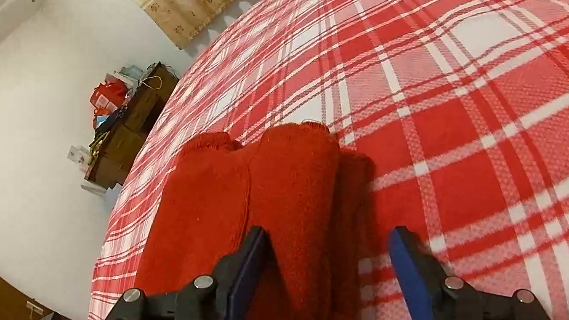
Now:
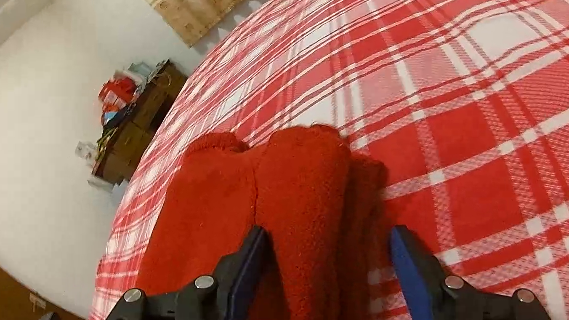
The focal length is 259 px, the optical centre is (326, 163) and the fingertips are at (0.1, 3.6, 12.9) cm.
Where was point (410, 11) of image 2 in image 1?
[396, 12]
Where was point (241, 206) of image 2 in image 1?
[236, 204]
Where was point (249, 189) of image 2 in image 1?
[243, 187]
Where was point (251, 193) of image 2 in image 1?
[245, 191]
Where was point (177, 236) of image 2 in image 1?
[173, 234]
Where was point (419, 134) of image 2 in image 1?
[404, 130]
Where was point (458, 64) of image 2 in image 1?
[442, 62]
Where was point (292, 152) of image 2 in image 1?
[284, 150]
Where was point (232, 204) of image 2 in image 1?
[227, 202]
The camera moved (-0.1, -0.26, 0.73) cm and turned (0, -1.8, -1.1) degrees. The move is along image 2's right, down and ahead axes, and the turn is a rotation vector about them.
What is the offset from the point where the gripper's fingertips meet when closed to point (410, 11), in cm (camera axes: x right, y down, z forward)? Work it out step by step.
Match in image 1: (396, 12)
Lens distortion: too large to triangulate
Estimated depth ≈ 21.5 cm
Right of the camera ≈ 8.3 cm
Down from the camera ≈ -15.1 cm
From the fingertips = (right, down, depth) - fingertips = (8.3, -15.1, 21.5) - (0.1, 3.6, 12.9) = (8.2, -18.7, 8.6) cm
Between the fingers? no
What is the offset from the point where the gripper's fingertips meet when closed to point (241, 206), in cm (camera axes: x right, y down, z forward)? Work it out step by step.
Match in image 1: (236, 204)
Lens distortion: small
Without the rotation = (236, 204) rotated by (0, 1.8, 1.1) degrees = (244, 202)
Disparity in y = 202 - 206 = -4 px, too small to triangulate
Estimated depth ≈ 13.5 cm
Right of the camera ≈ -4.6 cm
Down from the camera ≈ 2.4 cm
From the fingertips = (right, down, depth) - fingertips = (-4.6, 2.4, 13.5) - (0.1, 3.6, 12.9) = (-4.7, -1.2, 0.6) cm
Between the fingers? maybe
